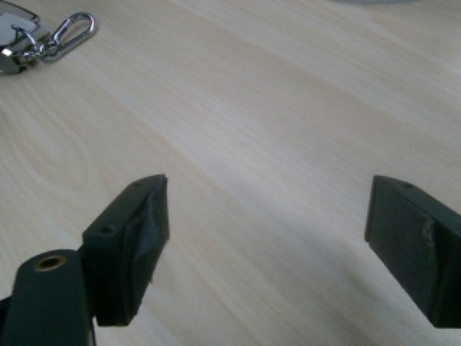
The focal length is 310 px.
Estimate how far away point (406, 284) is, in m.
0.080
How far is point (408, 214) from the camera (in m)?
0.078
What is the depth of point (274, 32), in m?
0.192
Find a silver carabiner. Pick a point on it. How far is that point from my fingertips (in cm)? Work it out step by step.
Where the fingertips would meet: pixel (263, 191), depth: about 11.2 cm
Silver carabiner: pixel (54, 49), depth: about 21.7 cm
Ahead = object depth - fingertip depth = 21.7 - 11.2 = 10.5 cm
Right of the fingertips: about -13.8 cm
Down from the fingertips: about -9.2 cm
Straight-line distance = sqrt(ahead^2 + right^2 + down^2) = sqrt(10.5^2 + (-13.8)^2 + (-9.2)^2) = 19.6 cm
